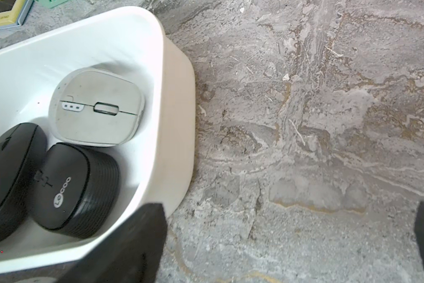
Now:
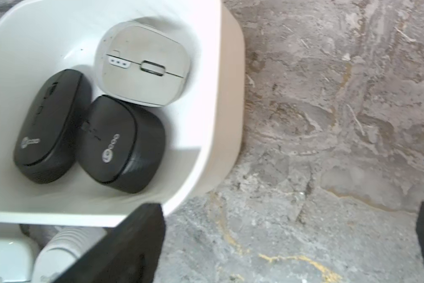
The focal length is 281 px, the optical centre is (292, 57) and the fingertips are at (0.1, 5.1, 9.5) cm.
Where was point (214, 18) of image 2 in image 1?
[159, 53]
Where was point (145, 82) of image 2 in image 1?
[99, 123]
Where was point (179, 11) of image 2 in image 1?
[133, 54]
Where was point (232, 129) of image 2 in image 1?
[181, 156]
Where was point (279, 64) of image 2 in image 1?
[228, 91]
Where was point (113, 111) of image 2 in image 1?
[67, 156]
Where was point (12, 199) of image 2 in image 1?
out of view
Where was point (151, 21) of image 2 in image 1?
[107, 66]
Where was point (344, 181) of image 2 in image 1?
[289, 191]
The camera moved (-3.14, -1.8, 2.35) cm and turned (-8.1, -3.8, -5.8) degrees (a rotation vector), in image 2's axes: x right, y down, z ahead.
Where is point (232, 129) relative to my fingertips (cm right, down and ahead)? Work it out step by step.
Match in image 1: (181, 156)
Lens distortion: small
With the camera's turn undone = (181, 156) rotated by (8.1, 3.8, 5.8) degrees = (199, 102)
Parallax in x = 199 − 232 = -33 px
Pixels from centre = 199 − 292 = -93 px
Depth = (focal length × move right − pixels from centre × move ahead) ÷ parallax = (281 × (-3.14) − (-93) × 2.35) ÷ (-33) = (-882.34 − (-218.55)) ÷ (-33) = -663.79 ÷ (-33) = 20.1 cm
Right of the camera ≈ -4.3 cm
Down from the camera ≈ 4.8 cm
From the fingertips = (right, down, depth) − fingertips = (-4.3, 4.8, 20.1) − (0.1, 5.1, 9.5) = (-4.4, -0.3, 10.6) cm
If I closed now, would that point be between the fingertips? no
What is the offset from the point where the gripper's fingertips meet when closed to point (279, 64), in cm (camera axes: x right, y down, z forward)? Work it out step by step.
Match in image 1: (228, 91)
Lens distortion: small
With the camera's turn undone = (228, 91) rotated by (8.1, 3.8, 5.8) degrees = (247, 45)
Parallax in x = 247 − 279 = -32 px
Pixels from centre = 247 − 292 = -45 px
Depth = (focal length × move right − pixels from centre × move ahead) ÷ parallax = (281 × (-3.14) − (-45) × 2.35) ÷ (-32) = (-882.34 − (-105.75)) ÷ (-32) = -776.59 ÷ (-32) = 24.3 cm
Right of the camera = (x − centre x) × depth ÷ focal length = (279 − 292) × 24.3 ÷ 281 = -1.1 cm
Down from the camera = (y − centre y) × depth ÷ focal length = (64 − 57) × 24.3 ÷ 281 = 0.6 cm
From the fingertips = (right, down, depth) − fingertips = (-1.1, 0.6, 24.3) − (0.1, 5.1, 9.5) = (-1.2, -4.5, 14.8) cm
If I closed now, would that point be between the fingertips? no
